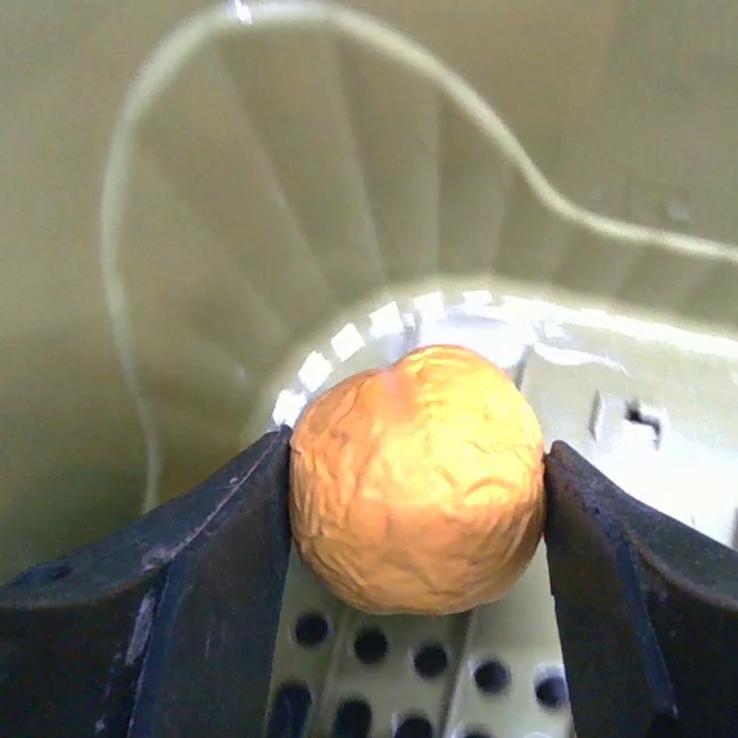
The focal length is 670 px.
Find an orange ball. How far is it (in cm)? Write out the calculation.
Position in the image: (418, 437)
Opposite edges: (417, 349), (417, 612)
Size in the image = 612 - 349 = 263 px
Actual size: about 5.0 cm
Depth = focal length * actual size / size in the image = 670 * 5.0 / 263 = 12.7 cm
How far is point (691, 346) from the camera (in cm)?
18.0
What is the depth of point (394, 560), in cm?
11.7
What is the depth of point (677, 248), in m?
0.15
